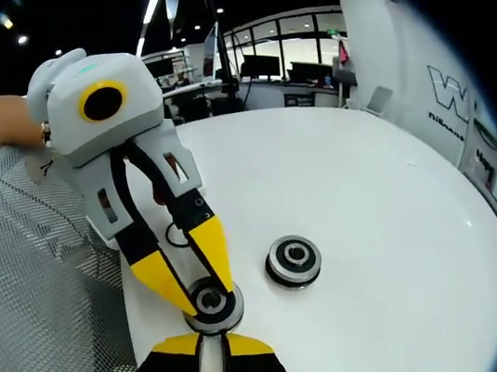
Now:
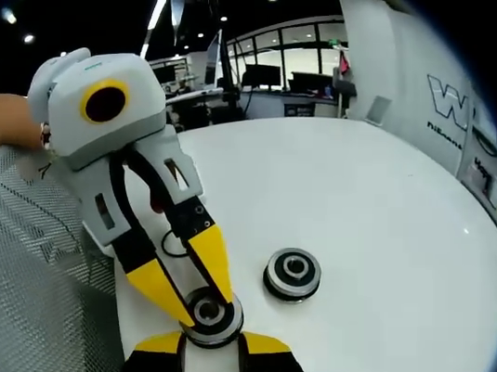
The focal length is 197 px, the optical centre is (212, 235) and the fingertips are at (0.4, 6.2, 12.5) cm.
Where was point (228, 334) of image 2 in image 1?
[229, 322]
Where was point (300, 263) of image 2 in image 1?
[301, 251]
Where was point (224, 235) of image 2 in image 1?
[223, 226]
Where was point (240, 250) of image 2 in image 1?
[241, 239]
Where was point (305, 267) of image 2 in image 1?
[305, 254]
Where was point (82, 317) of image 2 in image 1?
[89, 309]
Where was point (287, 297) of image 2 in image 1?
[289, 283]
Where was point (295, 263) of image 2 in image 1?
[296, 251]
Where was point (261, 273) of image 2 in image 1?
[263, 260]
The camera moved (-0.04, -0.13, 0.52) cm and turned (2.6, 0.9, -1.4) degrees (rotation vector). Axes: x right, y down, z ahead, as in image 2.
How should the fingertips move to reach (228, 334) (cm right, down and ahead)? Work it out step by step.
Same point in image 1: (229, 322)
Lens distortion: small
Without the rotation = (229, 322) rotated by (-2.6, -0.9, 1.4) degrees = (224, 333)
Shift in x = 224 - 228 = -4 px, too small to triangulate
Estimated depth ≈ 11.4 cm
Right of the camera ≈ 1.0 cm
Down from the camera ≈ 6.3 cm
Offset = (right, down, depth) - fingertips = (1.0, 6.3, 11.4) - (0.4, 6.2, 12.5) = (0.6, 0.1, -1.1) cm
Would the fingertips close on that exact spot? yes
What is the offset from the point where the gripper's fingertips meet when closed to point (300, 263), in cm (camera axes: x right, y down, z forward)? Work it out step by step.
Same point in image 1: (301, 251)
Lens distortion: small
Without the rotation = (301, 251) rotated by (-2.6, -0.9, 1.4) degrees = (297, 262)
Shift in x = 297 - 300 = -3 px, too small to triangulate
Estimated depth ≈ 13.8 cm
Right of the camera ≈ 6.7 cm
Down from the camera ≈ 2.1 cm
Offset = (right, down, depth) - fingertips = (6.7, 2.1, 13.8) - (0.4, 6.2, 12.5) = (6.3, -4.1, 1.3) cm
Would the fingertips close on that exact spot? no
